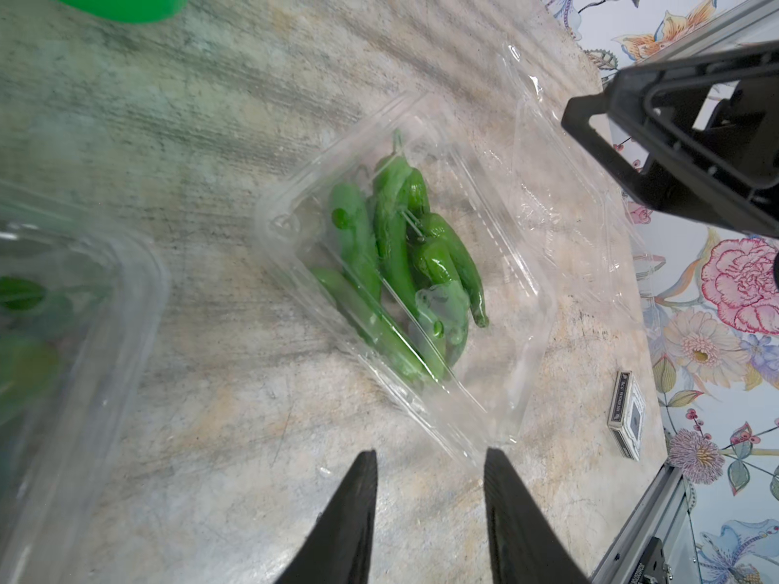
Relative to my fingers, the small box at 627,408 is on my right.
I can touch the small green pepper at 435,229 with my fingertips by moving 0.2 cm right, 2.8 cm up and 12.4 cm forward.
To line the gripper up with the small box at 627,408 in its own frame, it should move 26.0 cm right and 24.8 cm down.
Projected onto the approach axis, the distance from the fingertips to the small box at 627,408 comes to 25.8 cm.
